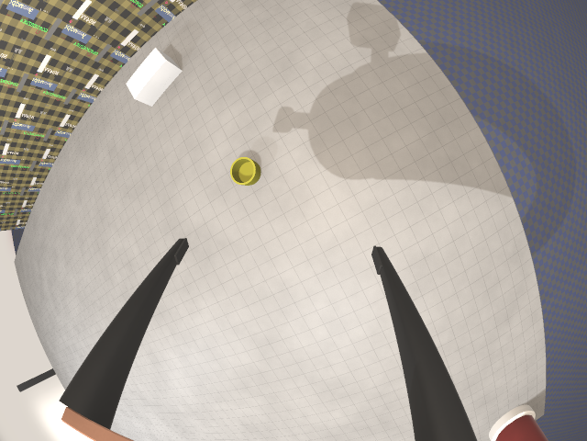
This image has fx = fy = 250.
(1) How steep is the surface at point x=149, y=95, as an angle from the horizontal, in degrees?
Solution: 90 degrees
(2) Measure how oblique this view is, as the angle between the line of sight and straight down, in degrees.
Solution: 14 degrees
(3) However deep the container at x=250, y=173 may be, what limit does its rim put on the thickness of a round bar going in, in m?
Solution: 0.03 m
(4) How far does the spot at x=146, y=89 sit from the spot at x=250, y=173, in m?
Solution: 0.21 m
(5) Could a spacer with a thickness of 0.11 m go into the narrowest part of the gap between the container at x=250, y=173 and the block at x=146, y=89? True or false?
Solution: true
